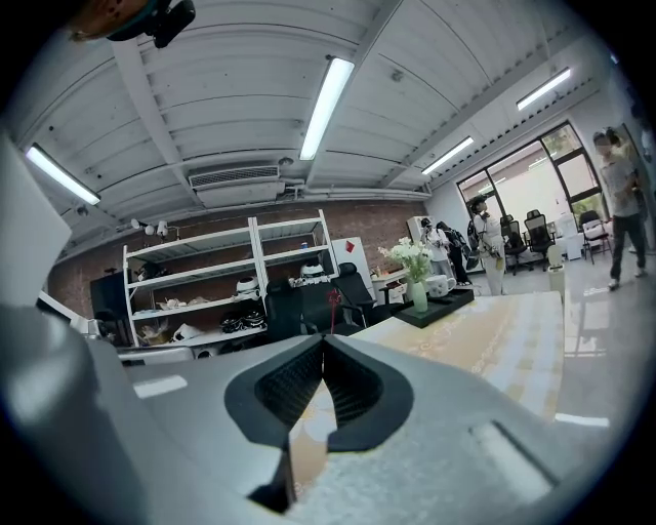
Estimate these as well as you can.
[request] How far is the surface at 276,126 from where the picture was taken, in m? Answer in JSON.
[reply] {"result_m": 1.50}
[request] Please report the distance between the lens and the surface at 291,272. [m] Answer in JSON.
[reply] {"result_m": 2.51}
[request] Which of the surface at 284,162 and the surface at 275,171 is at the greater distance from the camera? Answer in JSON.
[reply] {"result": "surface at 275,171"}
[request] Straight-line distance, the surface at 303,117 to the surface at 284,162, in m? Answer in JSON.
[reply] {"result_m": 0.61}
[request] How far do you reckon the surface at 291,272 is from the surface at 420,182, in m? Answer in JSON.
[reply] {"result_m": 4.16}
